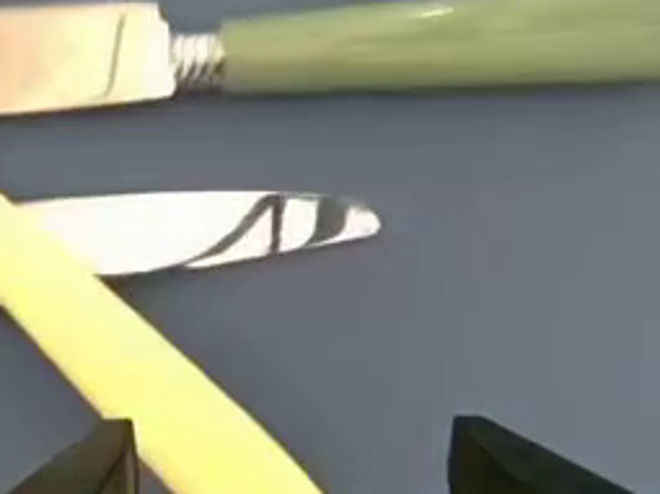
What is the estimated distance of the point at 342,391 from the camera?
17.2 centimetres

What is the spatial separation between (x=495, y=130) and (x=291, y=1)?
0.049m

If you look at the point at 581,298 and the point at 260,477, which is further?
the point at 581,298

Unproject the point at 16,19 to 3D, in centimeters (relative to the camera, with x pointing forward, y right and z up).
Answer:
(15.4, -5.9, 4.3)

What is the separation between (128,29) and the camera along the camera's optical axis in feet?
0.524

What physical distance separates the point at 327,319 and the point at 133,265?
0.041 meters

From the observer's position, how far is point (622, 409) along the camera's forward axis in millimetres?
187

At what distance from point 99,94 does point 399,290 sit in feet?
0.233

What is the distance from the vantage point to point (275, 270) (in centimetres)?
16.9

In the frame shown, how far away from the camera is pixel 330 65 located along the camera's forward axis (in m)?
0.168

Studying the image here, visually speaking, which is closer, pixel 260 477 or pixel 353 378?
pixel 260 477

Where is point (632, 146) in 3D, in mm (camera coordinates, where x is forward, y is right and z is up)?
(188, 62, 20)

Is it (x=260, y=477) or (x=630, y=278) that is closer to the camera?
(x=260, y=477)

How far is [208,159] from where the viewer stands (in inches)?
6.50

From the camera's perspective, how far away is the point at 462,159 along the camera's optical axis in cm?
17.9

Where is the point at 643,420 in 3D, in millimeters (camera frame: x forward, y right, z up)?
(189, 66, -37)

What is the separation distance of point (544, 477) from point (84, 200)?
0.340ft

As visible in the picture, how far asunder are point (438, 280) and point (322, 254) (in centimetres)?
2.5

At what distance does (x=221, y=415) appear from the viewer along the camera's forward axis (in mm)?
152

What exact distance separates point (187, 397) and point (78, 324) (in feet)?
0.078

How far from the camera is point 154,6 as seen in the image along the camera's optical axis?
0.162 metres
